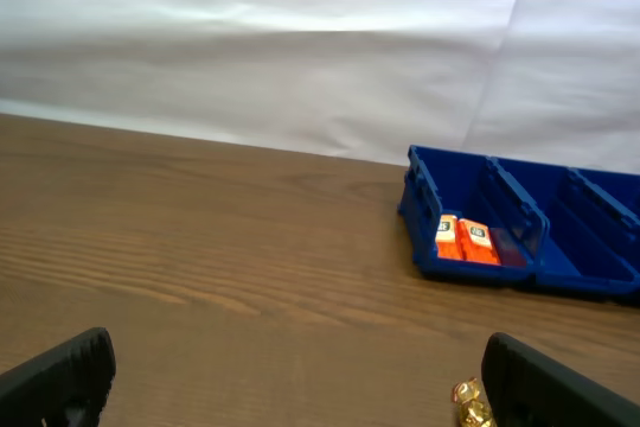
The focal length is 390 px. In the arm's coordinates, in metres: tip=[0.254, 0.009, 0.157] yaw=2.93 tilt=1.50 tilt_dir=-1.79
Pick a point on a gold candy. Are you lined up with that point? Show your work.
Gold candy: pixel (473, 401)
Spot straight below the gripper: below the picture
Error right in the picture ≈ 0.138 m
Error up in the picture ≈ 0.103 m
Picture right, in the arm's axes = (cos(yaw), sin(yaw)) = (cos(2.93), sin(2.93)) = (-0.978, 0.210)
Picture up, in the arm's axes = (-sin(yaw), cos(yaw)) = (-0.210, -0.978)
Move = error right * picture right + error up * picture up = 0.138 * (-0.978, 0.210) + 0.103 * (-0.210, -0.978) = (-0.157, -0.072) m
Target = tip + move = (0.254, 0.009) + (-0.157, -0.072) = (0.097, -0.063) m
Length of the move = sqrt((-0.157)^2 + (-0.072)^2) = 0.173 m
Lined up (within 0.02 m)? 0.173 >= 0.02, so no
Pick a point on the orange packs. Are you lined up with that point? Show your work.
Orange packs: pixel (467, 241)
Spot straight below the gripper: below the picture
Error right in the picture ≈ 0.181 m
Error up in the picture ≈ 0.271 m
Picture right, in the arm's axes = (cos(yaw), sin(yaw)) = (cos(2.93), sin(2.93)) = (-0.978, 0.210)
Picture up, in the arm's axes = (-sin(yaw), cos(yaw)) = (-0.210, -0.978)
Move = error right * picture right + error up * picture up = 0.181 * (-0.978, 0.210) + 0.271 * (-0.210, -0.978) = (-0.234, -0.227) m
Target = tip + move = (0.254, 0.009) + (-0.234, -0.227) = (0.020, -0.218) m
Length of the move = sqrt((-0.234)^2 + (-0.227)^2) = 0.326 m
Lined up (within 0.02 m)? 0.326 >= 0.02, so no
